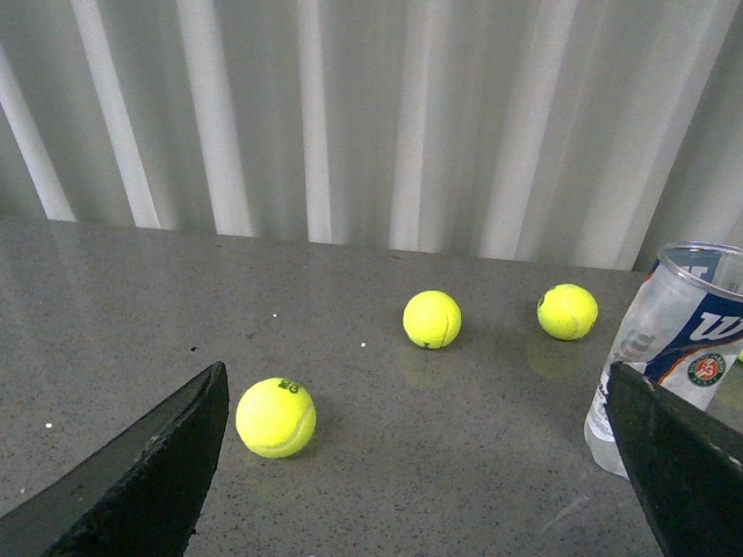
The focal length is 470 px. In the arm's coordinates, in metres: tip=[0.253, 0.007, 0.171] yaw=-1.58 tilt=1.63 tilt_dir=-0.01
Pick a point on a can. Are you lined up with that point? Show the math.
Can: at (673, 349)
Going straight down, the gripper lands: below the image
Offset right in the image: about 0.216 m
Offset up in the image: about 0.197 m
Image right, in the arm's axes = (cos(yaw), sin(yaw)) = (cos(-1.58), sin(-1.58)) = (-0.009, -1.000)
Image up, in the arm's axes = (-sin(yaw), cos(yaw)) = (1.000, -0.009)
Move = offset right * image right + offset up * image up = 0.216 * (-0.009, -1.000) + 0.197 * (1.000, -0.009) = (0.195, -0.218) m
New position = tip + move = (0.253, 0.007) + (0.195, -0.218) = (0.448, -0.211) m
Distance to move = sqrt(0.195^2 + (-0.218)^2) = 0.292 m
Lined up (within 0.02 m)? 0.292 >= 0.02, so no
